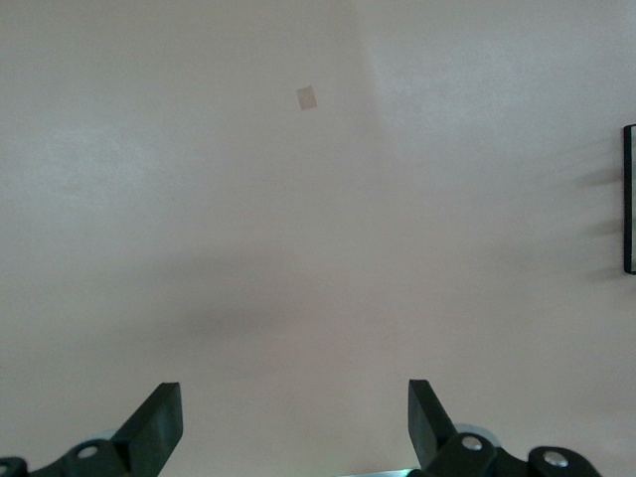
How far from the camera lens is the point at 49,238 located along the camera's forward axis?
60.4 cm

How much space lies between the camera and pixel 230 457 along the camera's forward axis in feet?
2.199

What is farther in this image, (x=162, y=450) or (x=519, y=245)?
(x=519, y=245)

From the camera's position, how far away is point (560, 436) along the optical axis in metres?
0.649

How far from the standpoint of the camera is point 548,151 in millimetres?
564

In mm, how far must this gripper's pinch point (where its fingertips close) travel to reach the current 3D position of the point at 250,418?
557

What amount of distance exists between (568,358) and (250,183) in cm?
58.2

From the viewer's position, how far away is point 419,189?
57.8cm

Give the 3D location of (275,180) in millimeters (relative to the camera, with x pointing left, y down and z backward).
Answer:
(68, -94, -580)

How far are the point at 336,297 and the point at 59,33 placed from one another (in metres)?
0.560

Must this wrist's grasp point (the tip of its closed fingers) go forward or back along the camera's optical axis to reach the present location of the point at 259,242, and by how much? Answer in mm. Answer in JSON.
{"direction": "forward", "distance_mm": 434}

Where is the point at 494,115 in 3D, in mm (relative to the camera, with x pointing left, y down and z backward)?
(-252, -185, -556)

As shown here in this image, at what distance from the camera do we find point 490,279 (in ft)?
1.973

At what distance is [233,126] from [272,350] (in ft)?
1.171

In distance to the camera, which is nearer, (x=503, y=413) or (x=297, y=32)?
(x=297, y=32)

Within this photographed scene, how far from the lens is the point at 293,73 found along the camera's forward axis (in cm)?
55.1

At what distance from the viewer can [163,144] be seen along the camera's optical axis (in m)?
0.574

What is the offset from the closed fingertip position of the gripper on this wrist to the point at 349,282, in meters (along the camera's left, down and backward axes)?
(-0.055, 0.000, -0.443)

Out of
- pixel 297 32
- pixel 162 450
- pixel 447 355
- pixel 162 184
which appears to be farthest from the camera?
pixel 447 355

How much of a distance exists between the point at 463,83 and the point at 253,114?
0.306 meters

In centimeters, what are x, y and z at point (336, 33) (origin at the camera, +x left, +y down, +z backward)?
(-2.2, -29.6, -54.0)

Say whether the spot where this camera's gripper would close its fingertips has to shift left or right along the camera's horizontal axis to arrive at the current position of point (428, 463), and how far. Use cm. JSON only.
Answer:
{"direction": "right", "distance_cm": 3.5}

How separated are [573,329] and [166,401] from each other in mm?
669

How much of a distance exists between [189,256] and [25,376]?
1.188ft

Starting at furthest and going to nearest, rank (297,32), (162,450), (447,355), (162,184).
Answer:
(447,355)
(162,184)
(297,32)
(162,450)

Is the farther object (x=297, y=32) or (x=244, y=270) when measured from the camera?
(x=244, y=270)

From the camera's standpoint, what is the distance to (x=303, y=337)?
626 millimetres
